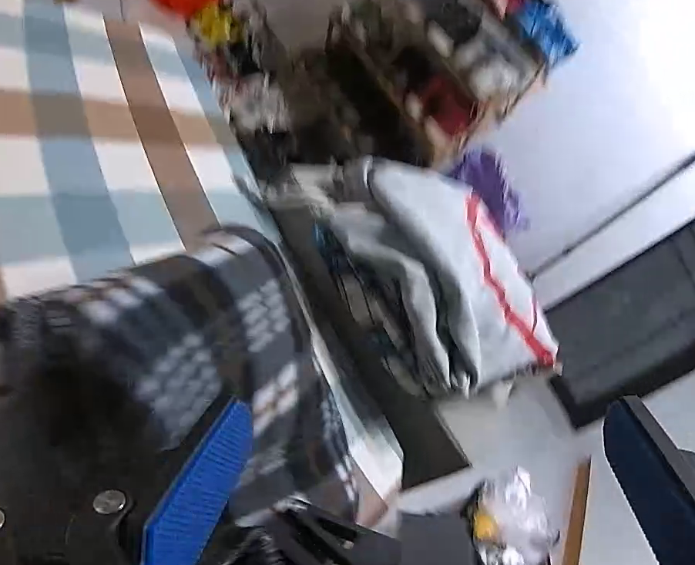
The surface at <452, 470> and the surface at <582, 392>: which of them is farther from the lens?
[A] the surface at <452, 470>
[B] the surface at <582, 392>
[B]
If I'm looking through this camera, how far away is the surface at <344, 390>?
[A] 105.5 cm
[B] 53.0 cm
[B]
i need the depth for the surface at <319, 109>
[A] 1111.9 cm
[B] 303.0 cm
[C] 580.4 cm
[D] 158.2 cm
[D]
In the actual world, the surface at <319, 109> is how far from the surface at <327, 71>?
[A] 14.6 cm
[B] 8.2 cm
[A]
